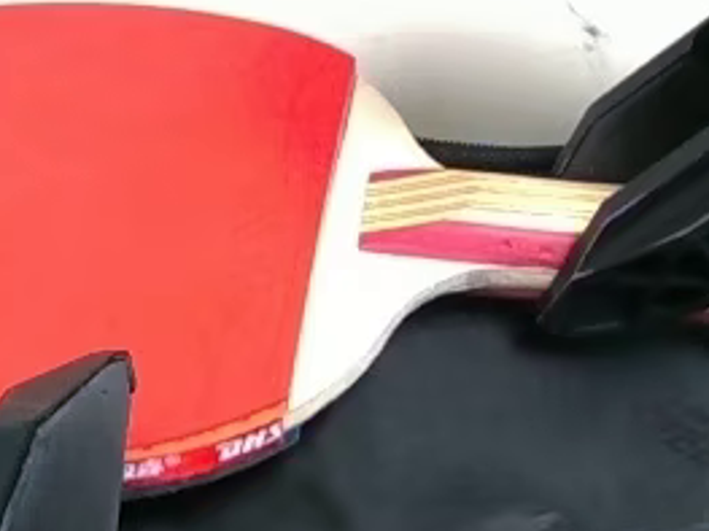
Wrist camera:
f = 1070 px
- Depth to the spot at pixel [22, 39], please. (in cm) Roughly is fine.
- About 26 cm.
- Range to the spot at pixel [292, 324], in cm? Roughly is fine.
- Depth: 21 cm.
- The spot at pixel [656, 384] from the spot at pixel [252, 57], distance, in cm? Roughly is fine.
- The distance is about 12 cm.
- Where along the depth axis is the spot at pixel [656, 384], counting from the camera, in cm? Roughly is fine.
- The camera is 23 cm from the spot at pixel [656, 384].
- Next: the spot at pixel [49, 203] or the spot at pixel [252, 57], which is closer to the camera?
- Looks like the spot at pixel [49, 203].
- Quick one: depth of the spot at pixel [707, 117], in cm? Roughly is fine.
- It's about 23 cm away.
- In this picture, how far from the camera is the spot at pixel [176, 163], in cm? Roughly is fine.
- I'd say 23 cm.
